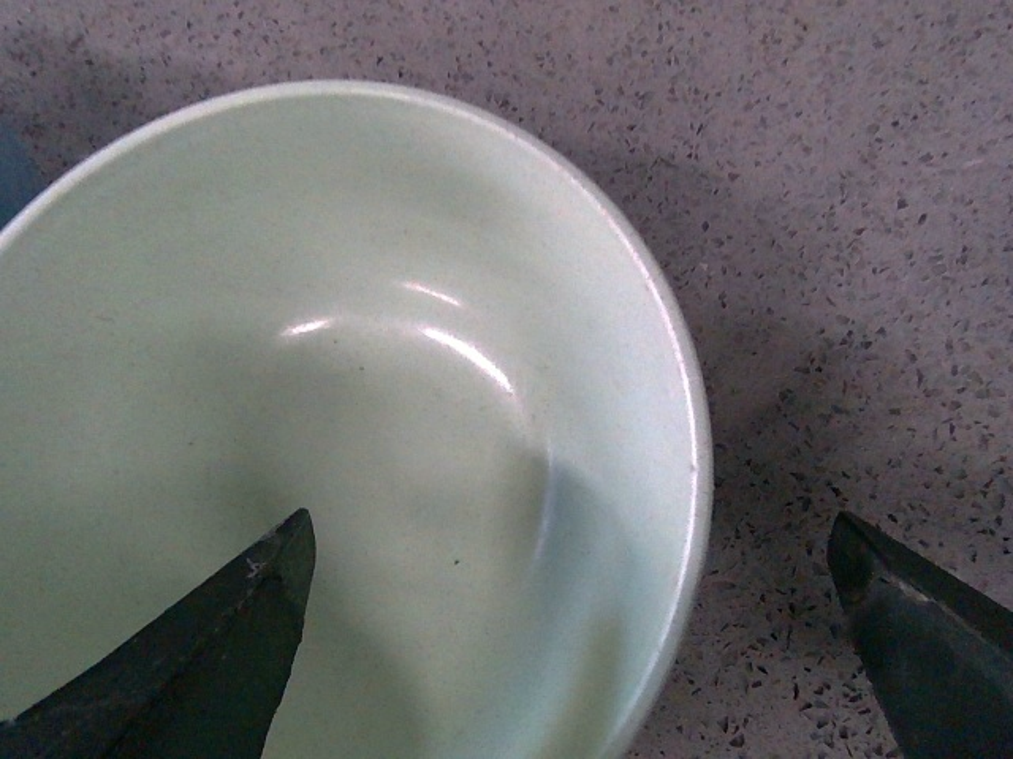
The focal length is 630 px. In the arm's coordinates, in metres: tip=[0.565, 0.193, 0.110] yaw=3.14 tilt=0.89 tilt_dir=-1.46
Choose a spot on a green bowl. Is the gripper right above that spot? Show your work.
Green bowl: pixel (345, 301)
Going straight down, the gripper lands at: (565, 549)
Offset right in the image ≈ -0.052 m
Offset up in the image ≈ 0.058 m
Image right, in the arm's axes = (cos(yaw), sin(yaw)) = (cos(3.14), sin(3.14)) = (-1.000, 0.002)
Image up, in the arm's axes = (-sin(yaw), cos(yaw)) = (-0.002, -1.000)
Move = offset right * image right + offset up * image up = -0.052 * (-1.000, 0.002) + 0.058 * (-0.002, -1.000) = (0.052, -0.058) m
Target = tip + move = (0.565, 0.193) + (0.052, -0.058) = (0.617, 0.135) m
Length of the move = sqrt(0.052^2 + (-0.058)^2) = 0.078 m
Lined up (within 0.02 m)? 0.078 >= 0.02, so no
